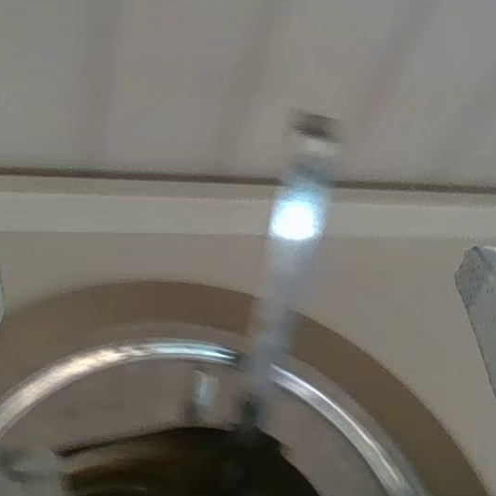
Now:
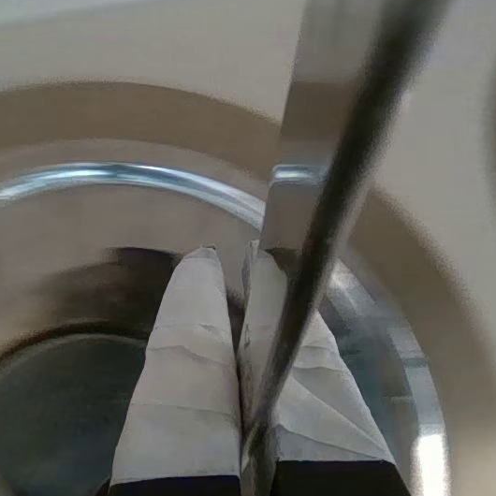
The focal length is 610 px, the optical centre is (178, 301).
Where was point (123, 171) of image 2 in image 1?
[243, 360]
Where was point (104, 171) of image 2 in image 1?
[232, 357]
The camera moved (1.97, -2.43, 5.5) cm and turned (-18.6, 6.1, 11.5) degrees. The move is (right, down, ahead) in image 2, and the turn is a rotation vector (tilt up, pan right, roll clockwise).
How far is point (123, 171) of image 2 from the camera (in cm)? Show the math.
In image 1: (243, 360)
Lens distortion: small
Without the rotation = (243, 360) rotated by (18.6, -6.1, -11.5) degrees = (169, 153)
Shift in x = 169 - 123 = 46 px
Pixels from centre = 169 - 178 = -9 px
Depth = (focal length · move right - pixels from centre · move ahead) / shift = (610 · 1.97 - (-9) · 5.5) / 46 = (1201.7 - (-49.5)) / 46 = 1251.2 / 46 = 27.2 cm
